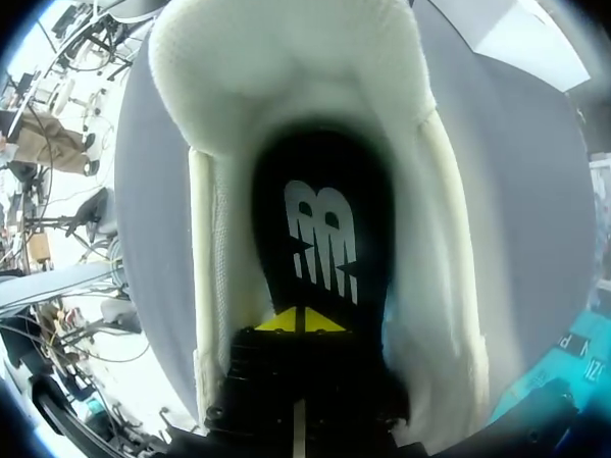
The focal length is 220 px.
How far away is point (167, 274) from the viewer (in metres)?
0.142

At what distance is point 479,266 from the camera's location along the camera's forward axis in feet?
0.393

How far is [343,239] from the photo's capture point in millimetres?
93

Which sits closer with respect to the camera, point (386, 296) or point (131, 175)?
point (386, 296)

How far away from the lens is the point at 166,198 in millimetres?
139

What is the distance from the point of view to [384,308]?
0.318 feet

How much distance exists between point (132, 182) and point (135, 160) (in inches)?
0.77

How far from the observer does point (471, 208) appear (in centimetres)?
11.9

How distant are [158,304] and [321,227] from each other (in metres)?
0.157

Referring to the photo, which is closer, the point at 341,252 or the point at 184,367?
the point at 341,252

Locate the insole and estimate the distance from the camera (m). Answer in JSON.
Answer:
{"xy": [320, 229], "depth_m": 0.094}

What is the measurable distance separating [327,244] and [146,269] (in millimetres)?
156

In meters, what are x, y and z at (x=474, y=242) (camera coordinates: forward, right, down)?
(0.120, 0.122, 0.009)

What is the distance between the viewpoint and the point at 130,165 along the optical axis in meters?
0.142

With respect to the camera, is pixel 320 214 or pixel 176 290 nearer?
pixel 320 214

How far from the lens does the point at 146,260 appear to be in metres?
0.144

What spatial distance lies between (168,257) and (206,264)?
0.117 m

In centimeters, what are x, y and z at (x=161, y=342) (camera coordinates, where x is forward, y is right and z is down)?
(14.8, -13.5, 10.6)
